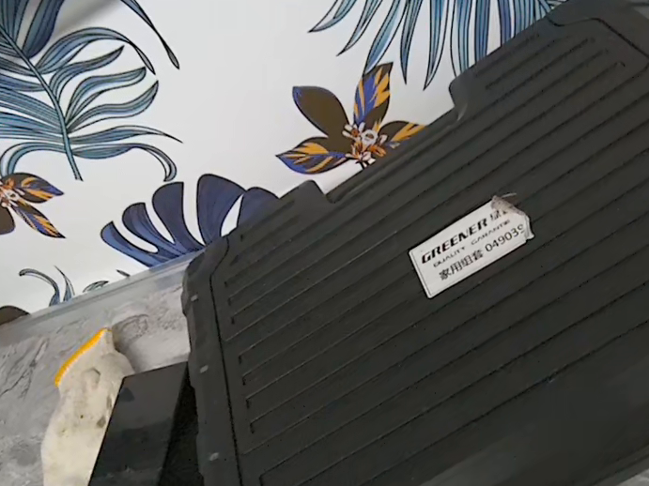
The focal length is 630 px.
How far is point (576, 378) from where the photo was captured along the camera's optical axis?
27.6cm

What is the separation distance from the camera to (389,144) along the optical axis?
1.857 feet

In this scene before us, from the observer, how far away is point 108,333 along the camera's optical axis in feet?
2.00

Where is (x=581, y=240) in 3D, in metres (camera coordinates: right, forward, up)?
(0.133, 0.320, 0.000)

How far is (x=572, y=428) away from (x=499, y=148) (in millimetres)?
182

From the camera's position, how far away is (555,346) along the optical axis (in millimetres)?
291

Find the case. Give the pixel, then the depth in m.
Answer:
[512,307], 0.316 m

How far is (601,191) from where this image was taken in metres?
0.33

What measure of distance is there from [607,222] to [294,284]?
0.635 feet

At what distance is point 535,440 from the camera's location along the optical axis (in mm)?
269

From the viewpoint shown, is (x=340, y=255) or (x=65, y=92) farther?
(x=65, y=92)

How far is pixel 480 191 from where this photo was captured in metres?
0.38

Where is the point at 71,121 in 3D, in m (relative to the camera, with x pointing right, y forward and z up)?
(-0.216, 0.581, 0.092)

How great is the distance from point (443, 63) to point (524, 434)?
1.032 feet

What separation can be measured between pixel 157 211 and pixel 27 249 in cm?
16.7

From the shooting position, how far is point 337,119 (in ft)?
1.81

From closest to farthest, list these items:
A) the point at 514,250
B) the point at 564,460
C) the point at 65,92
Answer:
the point at 564,460
the point at 514,250
the point at 65,92
